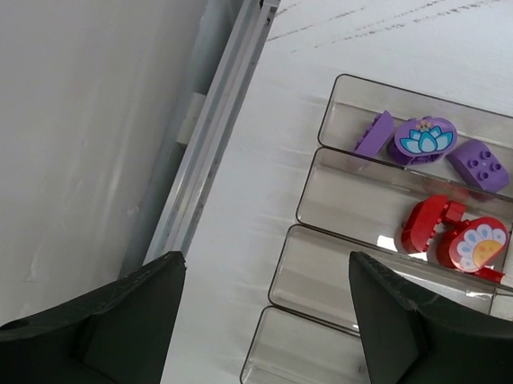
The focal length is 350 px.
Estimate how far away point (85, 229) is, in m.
0.36
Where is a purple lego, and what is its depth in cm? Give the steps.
Position in the image: (473, 161)
Edge pixels: (461, 145), (498, 191)
Size in the image = √((498 − 461)² + (191 − 145)²) = 59 px
Real size ≈ 6.1 cm
Depth = focal length × real size ÷ size in the image = 350 × 6.1 ÷ 59 = 36.2 cm
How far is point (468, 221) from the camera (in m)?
0.35
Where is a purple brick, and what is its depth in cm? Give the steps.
Position in the image: (379, 132)
Edge pixels: (366, 129), (385, 143)
Size in the image = √((385 − 366)² + (143 − 129)²) = 24 px
Real size ≈ 2.4 cm
Depth = focal length × real size ÷ size in the image = 350 × 2.4 ÷ 24 = 35.0 cm
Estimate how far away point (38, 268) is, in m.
0.30
